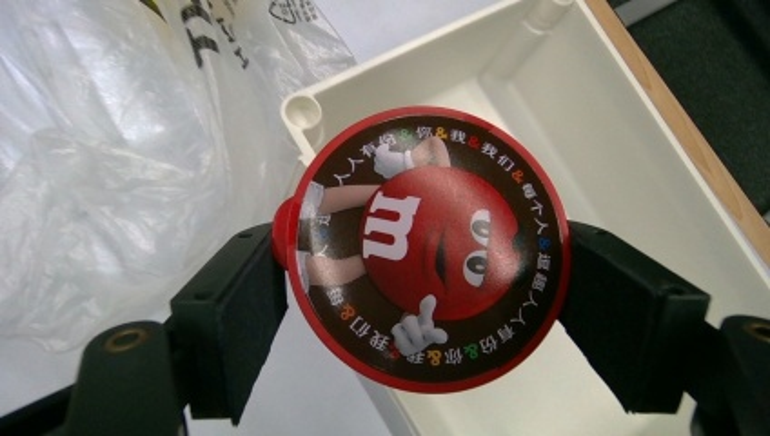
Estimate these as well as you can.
Prompt: Does the red candy container measure less than 1 in from side to side? (Y/N)
Response: N

Prompt: How far away does the red candy container sit from the point where this was shot? Give it in inches. Roughly is fine. Number only.
Response: 3

